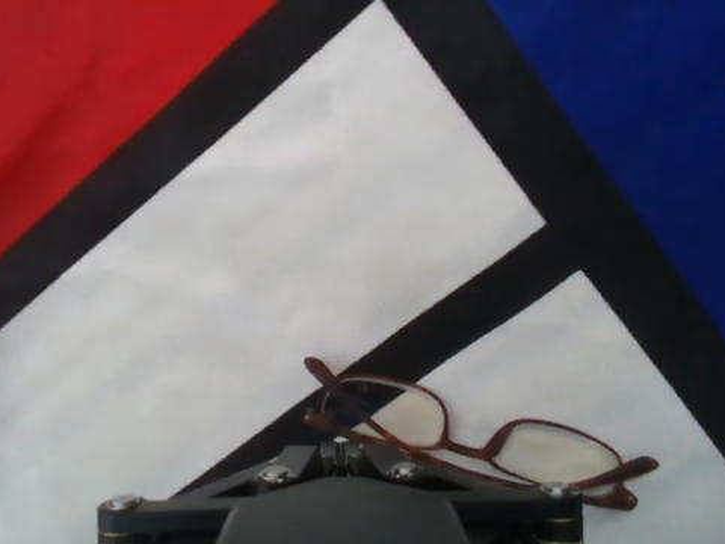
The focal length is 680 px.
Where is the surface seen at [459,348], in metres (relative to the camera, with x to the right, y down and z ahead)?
(0.037, 0.029, 0.262)

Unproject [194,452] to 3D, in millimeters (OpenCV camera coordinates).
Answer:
(-70, 75, 283)

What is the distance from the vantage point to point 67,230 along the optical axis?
0.846ft

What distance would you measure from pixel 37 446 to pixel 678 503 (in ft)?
0.865

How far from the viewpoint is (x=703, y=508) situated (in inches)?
10.85

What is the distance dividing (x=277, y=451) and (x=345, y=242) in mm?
93

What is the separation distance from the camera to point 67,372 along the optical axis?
10.87 inches

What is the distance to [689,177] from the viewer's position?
0.238 meters

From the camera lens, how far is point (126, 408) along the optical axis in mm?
279

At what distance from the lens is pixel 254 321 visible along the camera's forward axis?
26.4 cm

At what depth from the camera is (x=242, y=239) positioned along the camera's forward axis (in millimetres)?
255

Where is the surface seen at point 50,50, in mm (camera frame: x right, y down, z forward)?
(-109, -77, 238)

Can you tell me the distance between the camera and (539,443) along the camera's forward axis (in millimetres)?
272

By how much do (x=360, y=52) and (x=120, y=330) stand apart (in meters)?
0.141

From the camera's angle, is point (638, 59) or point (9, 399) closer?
point (638, 59)

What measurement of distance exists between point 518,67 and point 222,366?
0.157m

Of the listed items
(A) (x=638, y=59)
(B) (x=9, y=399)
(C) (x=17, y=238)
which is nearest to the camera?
(A) (x=638, y=59)

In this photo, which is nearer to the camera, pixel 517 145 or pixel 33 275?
pixel 517 145

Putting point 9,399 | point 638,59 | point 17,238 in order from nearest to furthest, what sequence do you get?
1. point 638,59
2. point 17,238
3. point 9,399

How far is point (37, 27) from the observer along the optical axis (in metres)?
0.236

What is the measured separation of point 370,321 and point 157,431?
101 millimetres

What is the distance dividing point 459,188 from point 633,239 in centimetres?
6.5

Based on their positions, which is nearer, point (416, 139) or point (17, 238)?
point (416, 139)
